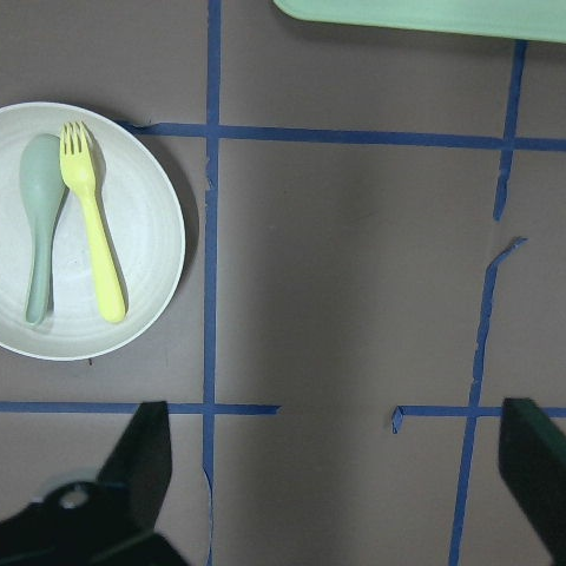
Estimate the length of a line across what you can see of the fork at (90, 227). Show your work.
Actual size ≈ 15.8 cm
Edges: (68, 122), (111, 322)
Size in pixels = √((111 − 68)² + (322 − 122)²) = 205 px
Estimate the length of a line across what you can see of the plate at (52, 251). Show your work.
Actual size ≈ 20.3 cm
Edges: (52, 103), (52, 359)
Size in pixels = 359 − 103 = 256 px
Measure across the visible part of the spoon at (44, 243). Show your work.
Actual size ≈ 14.1 cm
Edges: (41, 134), (47, 309)
Size in pixels = √((47 − 41)² + (309 − 134)²) = 175 px
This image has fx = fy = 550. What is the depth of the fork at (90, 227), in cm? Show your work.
Depth = focal length × actual size ÷ size in pixels = 550 × 15.8 ÷ 205 = 42.4 cm
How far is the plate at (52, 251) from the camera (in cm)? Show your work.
Depth = focal length × actual size ÷ size in pixels = 550 × 20.3 ÷ 256 = 43.6 cm
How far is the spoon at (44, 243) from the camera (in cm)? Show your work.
Depth = focal length × actual size ÷ size in pixels = 550 × 14.1 ÷ 175 = 44.3 cm
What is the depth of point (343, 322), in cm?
47.8
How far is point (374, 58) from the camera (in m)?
0.43
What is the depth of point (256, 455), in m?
0.50
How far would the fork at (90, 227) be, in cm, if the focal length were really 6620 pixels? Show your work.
Depth = focal length × actual size ÷ size in pixels = 6620 × 15.8 ÷ 205 = 510.2 cm
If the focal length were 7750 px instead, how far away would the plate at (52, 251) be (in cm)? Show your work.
Depth = focal length × actual size ÷ size in pixels = 7750 × 20.3 ÷ 256 = 614.6 cm
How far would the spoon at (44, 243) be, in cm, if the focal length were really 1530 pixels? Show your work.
Depth = focal length × actual size ÷ size in pixels = 1530 × 14.1 ÷ 175 = 123.3 cm
